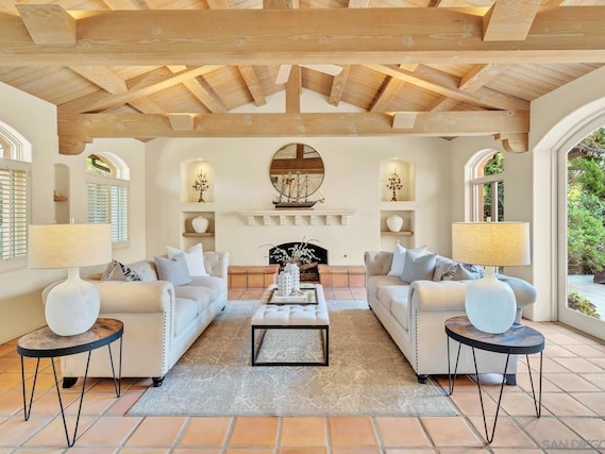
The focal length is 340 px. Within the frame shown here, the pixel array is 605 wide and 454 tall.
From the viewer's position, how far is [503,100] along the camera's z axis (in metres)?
4.30

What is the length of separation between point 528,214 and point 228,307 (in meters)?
4.12

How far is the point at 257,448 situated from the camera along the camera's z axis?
1.91 metres

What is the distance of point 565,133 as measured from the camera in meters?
3.96

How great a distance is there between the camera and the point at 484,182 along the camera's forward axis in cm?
556

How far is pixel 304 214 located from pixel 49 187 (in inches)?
153

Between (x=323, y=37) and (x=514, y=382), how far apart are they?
2.87m

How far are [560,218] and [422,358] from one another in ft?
9.51

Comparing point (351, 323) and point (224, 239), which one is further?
point (224, 239)

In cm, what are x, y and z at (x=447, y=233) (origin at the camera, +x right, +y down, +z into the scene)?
(280, 12, 663)

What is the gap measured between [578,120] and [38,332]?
5304mm

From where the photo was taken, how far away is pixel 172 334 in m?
2.76

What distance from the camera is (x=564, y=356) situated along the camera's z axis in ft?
10.2

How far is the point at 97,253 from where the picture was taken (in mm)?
2266

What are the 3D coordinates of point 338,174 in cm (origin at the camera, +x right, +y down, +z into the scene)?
(70, -101, 664)

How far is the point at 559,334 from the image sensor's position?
374cm

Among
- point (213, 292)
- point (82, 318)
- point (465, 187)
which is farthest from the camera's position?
point (465, 187)

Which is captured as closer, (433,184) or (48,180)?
(48,180)

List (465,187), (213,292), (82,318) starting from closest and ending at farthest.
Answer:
(82,318), (213,292), (465,187)

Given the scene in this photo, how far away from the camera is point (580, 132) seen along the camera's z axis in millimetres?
3841

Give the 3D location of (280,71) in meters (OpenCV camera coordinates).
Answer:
(-0.35, -2.42, 5.33)

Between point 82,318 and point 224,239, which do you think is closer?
point 82,318

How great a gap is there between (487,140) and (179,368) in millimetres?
5282
